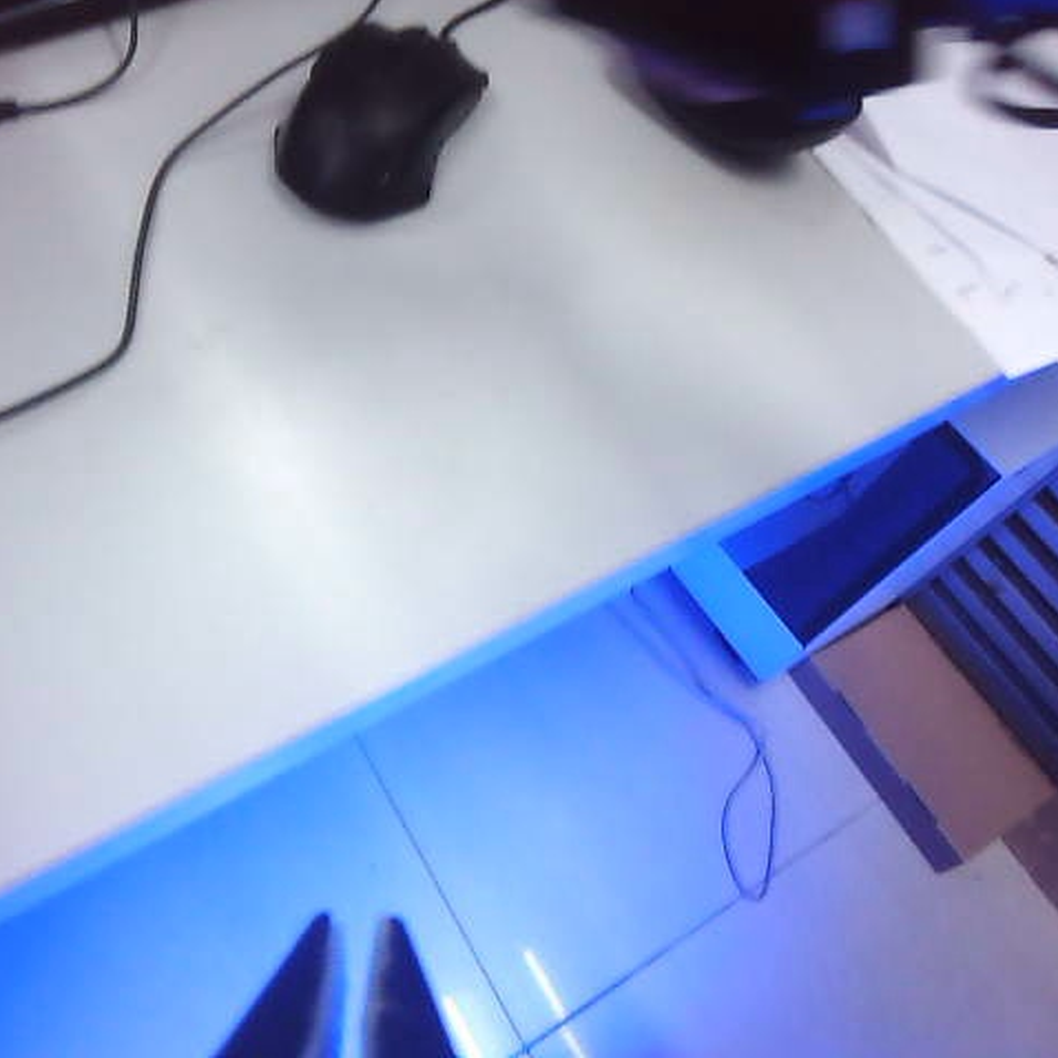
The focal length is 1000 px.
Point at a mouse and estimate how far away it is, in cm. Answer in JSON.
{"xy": [386, 96], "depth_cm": 39.3}
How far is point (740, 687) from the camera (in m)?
1.197
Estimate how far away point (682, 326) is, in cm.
41.0
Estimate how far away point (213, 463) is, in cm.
33.4
